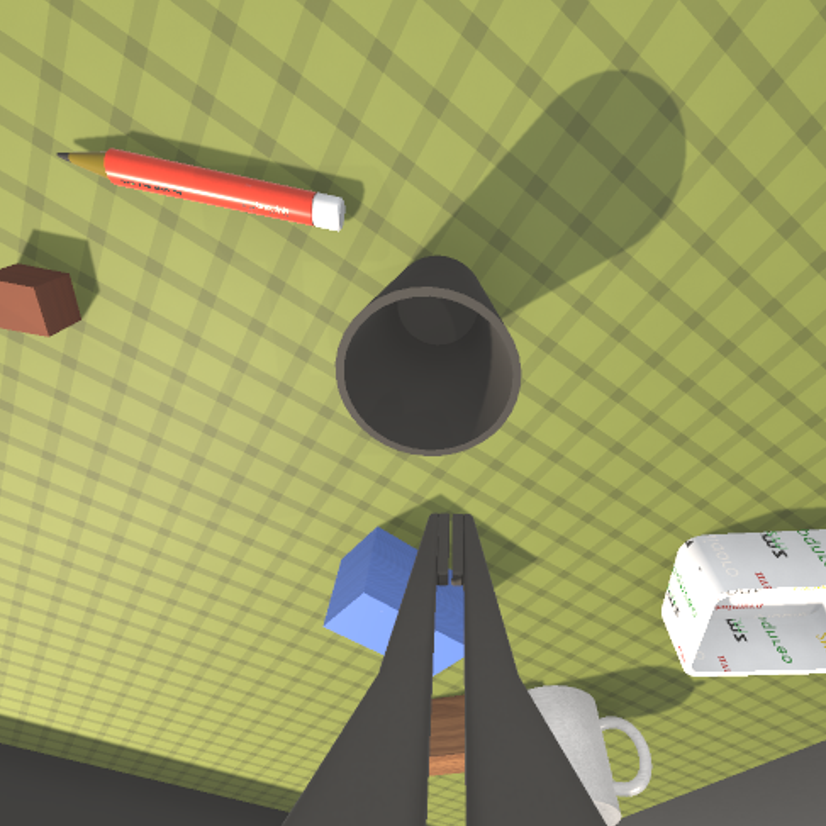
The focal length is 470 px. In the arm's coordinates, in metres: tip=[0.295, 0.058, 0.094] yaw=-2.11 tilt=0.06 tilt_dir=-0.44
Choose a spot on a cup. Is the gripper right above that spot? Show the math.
Cup: at (429, 362)
Going straight down, the gripper lands at: (456, 304)
Error right in the image ≈ -0.013 m
Error up in the image ≈ -0.023 m
Image right, in the arm's axes = (cos(yaw), sin(yaw)) = (cos(-2.11), sin(-2.11)) = (-0.513, -0.858)
Image up, in the arm's axes = (-sin(yaw), cos(yaw)) = (0.858, -0.513)
Move = error right × image right + error up × image up = -0.013 × (-0.513, -0.858) + (-0.023) × (0.858, -0.513) = (-0.013, 0.023) m
Goal = tip + move = (0.295, 0.058) + (-0.013, 0.023) = (0.282, 0.081) m
Distance to move = √((-0.013)² + 0.023²) = 0.026 m
Lined up (within 0.02 m)? 0.026 ≥ 0.02, so no
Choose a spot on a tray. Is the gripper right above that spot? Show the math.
Tray: at (781, 618)
Going straight down, the gripper lands at: (456, 304)
Error right in the image ≈ 0.263 m
Error up in the image ≈ -0.247 m
Image right, in the arm's axes = (cos(yaw), sin(yaw)) = (cos(-2.11), sin(-2.11)) = (-0.513, -0.858)
Image up, in the arm's axes = (-sin(yaw), cos(yaw)) = (0.858, -0.513)
Move = error right × image right + error up × image up = 0.263 × (-0.513, -0.858) + (-0.247) × (0.858, -0.513) = (-0.347, -0.099) m
Goal = tip + move = (0.295, 0.058) + (-0.347, -0.099) = (-0.052, -0.041) m
Distance to move = √((-0.347)² + (-0.099)²) = 0.361 m
Lined up (within 0.02 m)? 0.361 ≥ 0.02, so no
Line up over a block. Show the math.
Block: at (380, 594)
Going straight down, the gripper lands at: (456, 304)
Error right in the image ≈ -0.044 m
Error up in the image ≈ -0.165 m
Image right, in the arm's axes = (cos(yaw), sin(yaw)) = (cos(-2.11), sin(-2.11)) = (-0.513, -0.858)
Image up, in the arm's axes = (-sin(yaw), cos(yaw)) = (0.858, -0.513)
Move = error right × image right + error up × image up = -0.044 × (-0.513, -0.858) + (-0.165) × (0.858, -0.513) = (-0.119, 0.122) m
Goal = tip + move = (0.295, 0.058) + (-0.119, 0.122) = (0.176, 0.180) m
Distance to move = √((-0.119)² + 0.122²) = 0.170 m
Lined up before the move (within 0.02 m)? 0.170 ≥ 0.02, so no
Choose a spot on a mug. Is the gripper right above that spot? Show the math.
Mug: at (587, 745)
Going straight down, the gripper lands at: (456, 304)
Error right in the image ≈ 0.120 m
Error up in the image ≈ -0.369 m
Image right, in the arm's axes = (cos(yaw), sin(yaw)) = (cos(-2.11), sin(-2.11)) = (-0.513, -0.858)
Image up, in the arm's axes = (-sin(yaw), cos(yaw)) = (0.858, -0.513)
Move = error right × image right + error up × image up = 0.120 × (-0.513, -0.858) + (-0.369) × (0.858, -0.513) = (-0.378, 0.086) m
Goal = tip + move = (0.295, 0.058) + (-0.378, 0.086) = (-0.083, 0.144) m
Distance to move = √((-0.378)² + 0.086²) = 0.388 m
Lined up (within 0.02 m)? 0.388 ≥ 0.02, so no
